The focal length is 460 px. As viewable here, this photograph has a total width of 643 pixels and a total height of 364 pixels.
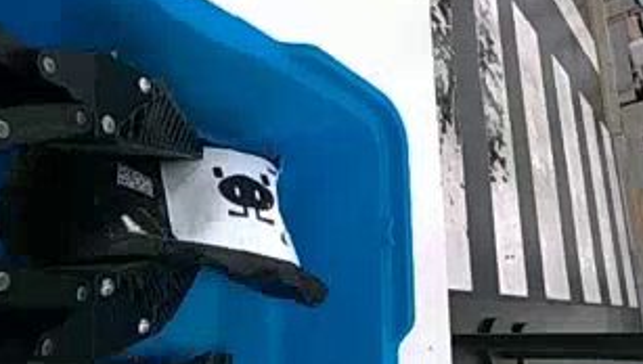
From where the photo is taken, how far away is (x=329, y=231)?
239 millimetres

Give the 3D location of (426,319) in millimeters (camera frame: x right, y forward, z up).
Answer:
(85, 359, -111)

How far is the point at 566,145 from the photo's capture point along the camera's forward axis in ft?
12.555

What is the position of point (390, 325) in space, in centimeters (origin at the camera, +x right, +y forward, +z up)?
(3.3, 21.4, -6.9)

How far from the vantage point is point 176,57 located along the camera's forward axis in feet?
0.615

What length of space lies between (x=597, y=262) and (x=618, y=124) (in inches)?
108.89

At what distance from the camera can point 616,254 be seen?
4550 mm

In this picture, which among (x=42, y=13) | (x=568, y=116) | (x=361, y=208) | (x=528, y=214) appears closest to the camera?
(x=42, y=13)

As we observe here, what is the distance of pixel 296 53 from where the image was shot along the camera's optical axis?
202mm

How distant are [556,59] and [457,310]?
322.3cm

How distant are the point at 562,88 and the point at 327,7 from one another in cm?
442.9

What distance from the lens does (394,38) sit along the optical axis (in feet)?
1.365

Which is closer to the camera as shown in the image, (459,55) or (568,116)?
(459,55)

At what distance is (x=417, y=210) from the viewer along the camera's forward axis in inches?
14.89

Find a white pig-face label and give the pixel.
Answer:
[244,195]

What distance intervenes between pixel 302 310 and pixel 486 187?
7.682 ft

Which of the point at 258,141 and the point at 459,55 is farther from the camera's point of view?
the point at 459,55

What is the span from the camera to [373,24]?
0.395 m
